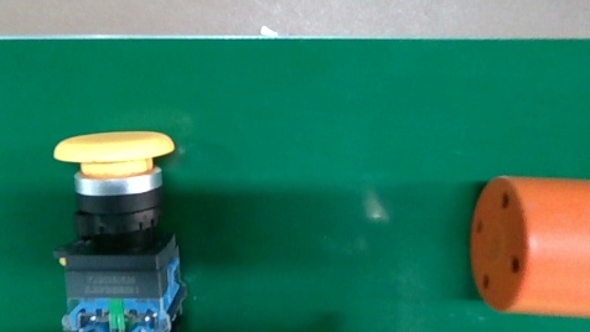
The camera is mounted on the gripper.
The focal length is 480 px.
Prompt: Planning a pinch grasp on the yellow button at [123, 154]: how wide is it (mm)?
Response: 16mm.

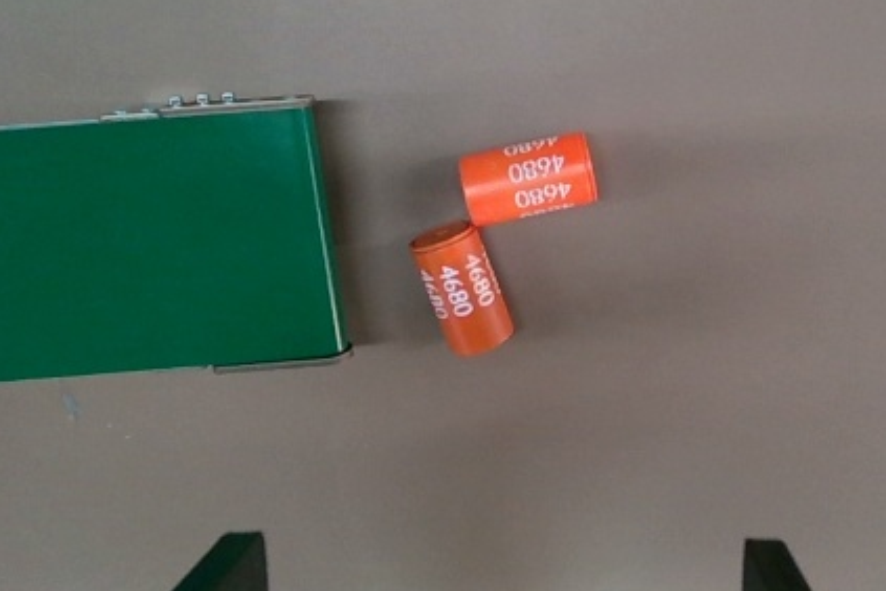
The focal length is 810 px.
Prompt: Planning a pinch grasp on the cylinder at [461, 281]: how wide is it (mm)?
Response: 44mm.

